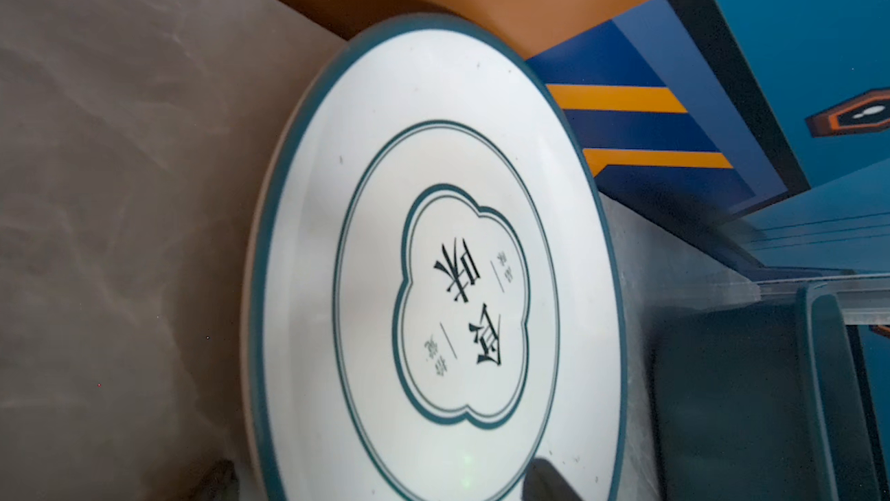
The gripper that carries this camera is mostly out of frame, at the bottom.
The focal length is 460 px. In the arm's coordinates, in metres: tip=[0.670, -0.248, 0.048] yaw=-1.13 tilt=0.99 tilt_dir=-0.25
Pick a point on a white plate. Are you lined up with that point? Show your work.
White plate: at (432, 313)
Where the gripper would land if lowered vertically: (339, 471)
Error right in the picture ≈ 0.039 m
Error up in the picture ≈ 0.035 m
Picture right, in the arm's axes = (cos(yaw), sin(yaw)) = (cos(-1.13), sin(-1.13)) = (0.427, -0.904)
Picture up, in the arm's axes = (-sin(yaw), cos(yaw)) = (0.904, 0.427)
Move = error right · picture right + error up · picture up = 0.039 · (0.427, -0.904) + 0.035 · (0.904, 0.427) = (0.048, -0.020) m
New position = tip + move = (0.670, -0.248) + (0.048, -0.020) = (0.718, -0.268) m
Length of the move = √(0.048² + (-0.020)²) = 0.052 m
Lined up (within 0.02 m)? 0.052 ≥ 0.02, so no
